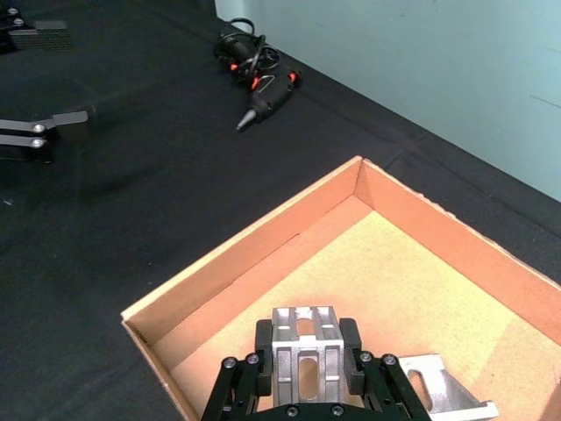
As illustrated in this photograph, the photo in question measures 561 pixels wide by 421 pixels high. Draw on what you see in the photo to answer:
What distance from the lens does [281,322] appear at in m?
0.155

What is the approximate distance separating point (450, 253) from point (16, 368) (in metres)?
0.291

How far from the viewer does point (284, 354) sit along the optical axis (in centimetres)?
14.1

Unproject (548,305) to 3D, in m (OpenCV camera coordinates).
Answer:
(0.168, 0.059, 0.214)

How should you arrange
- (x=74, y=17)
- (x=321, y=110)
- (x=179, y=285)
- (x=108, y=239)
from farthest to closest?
(x=74, y=17) → (x=321, y=110) → (x=108, y=239) → (x=179, y=285)

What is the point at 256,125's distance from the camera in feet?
1.187

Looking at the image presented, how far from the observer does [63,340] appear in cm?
21.4

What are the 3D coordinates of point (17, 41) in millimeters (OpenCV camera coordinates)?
(-173, -112, 226)

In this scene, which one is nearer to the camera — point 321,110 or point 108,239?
point 108,239

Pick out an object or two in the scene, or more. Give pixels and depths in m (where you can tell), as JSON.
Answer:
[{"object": "angle iron", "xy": [301, 327]}, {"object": "box", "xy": [245, 254], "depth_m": 0.233}]

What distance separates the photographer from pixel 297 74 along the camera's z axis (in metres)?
0.399

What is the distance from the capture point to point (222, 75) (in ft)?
1.387

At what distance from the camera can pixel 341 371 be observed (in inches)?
5.59

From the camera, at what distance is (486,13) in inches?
19.81

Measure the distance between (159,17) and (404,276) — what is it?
524mm

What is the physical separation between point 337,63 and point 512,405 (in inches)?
28.44

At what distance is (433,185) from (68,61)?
455 mm

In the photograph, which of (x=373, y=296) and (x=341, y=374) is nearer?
(x=341, y=374)
